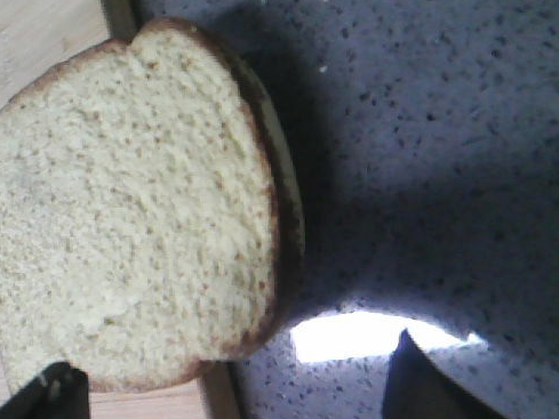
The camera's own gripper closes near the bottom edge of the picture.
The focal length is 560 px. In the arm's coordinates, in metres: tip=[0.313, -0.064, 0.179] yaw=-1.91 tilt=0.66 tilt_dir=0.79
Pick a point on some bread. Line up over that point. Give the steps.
Bread: pixel (129, 193)
Spot straight below the gripper: (361, 330)
Gap right in the image ≈ -0.063 m
Gap up in the image ≈ 0.043 m
Image right, in the arm's axes = (cos(yaw), sin(yaw)) = (cos(-1.91), sin(-1.91)) = (-0.333, -0.943)
Image up, in the arm's axes = (-sin(yaw), cos(yaw)) = (0.943, -0.333)
Move = gap right · image right + gap up · image up = -0.063 · (-0.333, -0.943) + 0.043 · (0.943, -0.333) = (0.062, 0.045) m
New position = tip + move = (0.313, -0.064) + (0.062, 0.045) = (0.375, -0.019) m
Distance to move = √(0.062² + 0.045²) = 0.077 m
Lined up before moving (within 0.02 m)? 0.077 ≥ 0.02, so no
